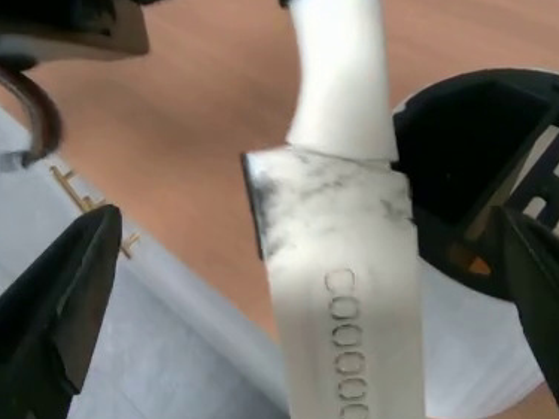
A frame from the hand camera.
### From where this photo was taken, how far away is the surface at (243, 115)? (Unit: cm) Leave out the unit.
60.1

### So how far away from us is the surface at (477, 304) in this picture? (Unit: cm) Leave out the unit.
21.9

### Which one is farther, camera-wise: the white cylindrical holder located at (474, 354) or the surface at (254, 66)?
surface at (254, 66)

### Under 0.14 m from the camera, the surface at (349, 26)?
yes

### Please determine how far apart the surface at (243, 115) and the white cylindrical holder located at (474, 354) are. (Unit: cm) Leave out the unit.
41.9

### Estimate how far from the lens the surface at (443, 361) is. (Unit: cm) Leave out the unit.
28.6

